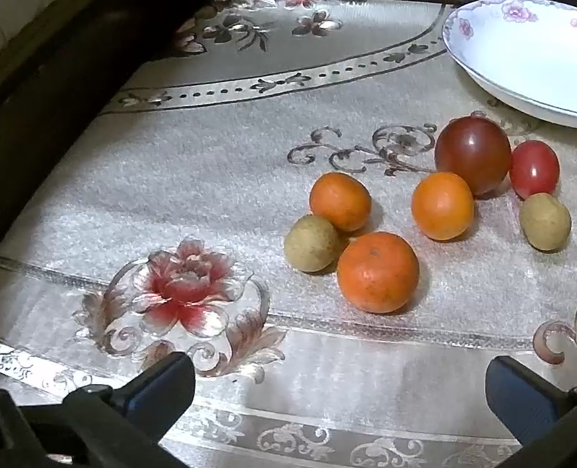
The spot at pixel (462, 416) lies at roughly 169 mm from the camera.
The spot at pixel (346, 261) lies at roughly 198 mm from the camera.
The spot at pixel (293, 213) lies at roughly 251 mm from the camera.
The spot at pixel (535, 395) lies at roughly 98 mm from the camera.
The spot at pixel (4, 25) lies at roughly 250 mm from the camera.
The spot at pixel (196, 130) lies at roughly 310 mm from the camera.
